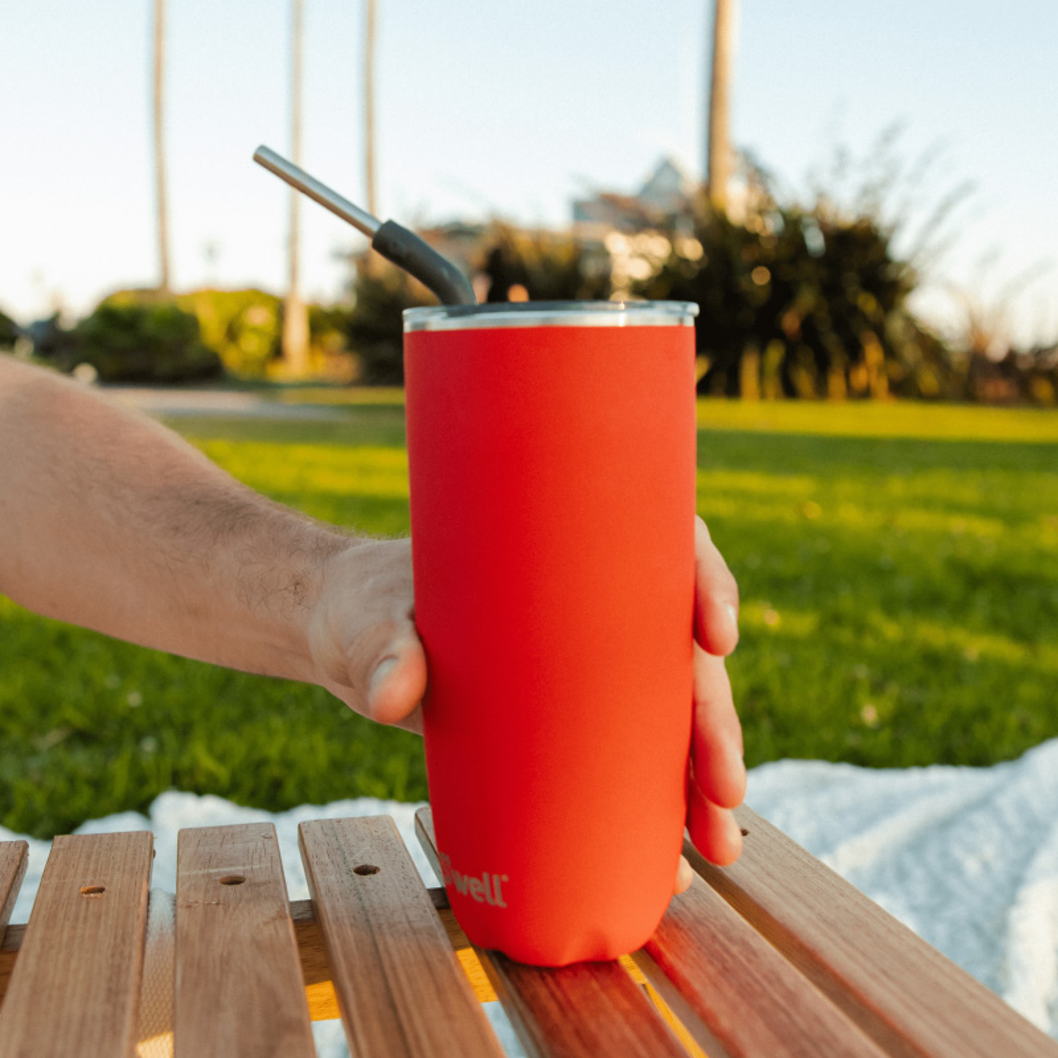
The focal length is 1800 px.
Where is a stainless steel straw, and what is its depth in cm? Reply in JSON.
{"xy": [378, 234], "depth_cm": 54.2}
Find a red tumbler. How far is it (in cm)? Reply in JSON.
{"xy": [553, 614], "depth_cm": 48.6}
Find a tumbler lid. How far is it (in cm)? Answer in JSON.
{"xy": [554, 315], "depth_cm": 47.2}
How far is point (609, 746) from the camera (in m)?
0.50
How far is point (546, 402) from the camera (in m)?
0.48
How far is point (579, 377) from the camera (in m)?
0.48
